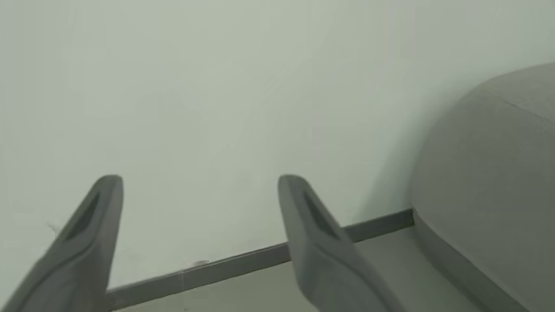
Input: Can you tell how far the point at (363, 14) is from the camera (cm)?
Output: approx. 50.7 cm
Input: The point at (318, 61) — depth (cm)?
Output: approx. 52.0 cm
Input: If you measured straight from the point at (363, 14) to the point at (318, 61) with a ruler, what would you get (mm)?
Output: approx. 78 mm
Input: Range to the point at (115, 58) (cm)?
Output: approx. 40.0 cm
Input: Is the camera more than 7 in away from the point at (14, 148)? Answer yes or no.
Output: yes
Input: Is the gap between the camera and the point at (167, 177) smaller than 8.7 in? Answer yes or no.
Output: no
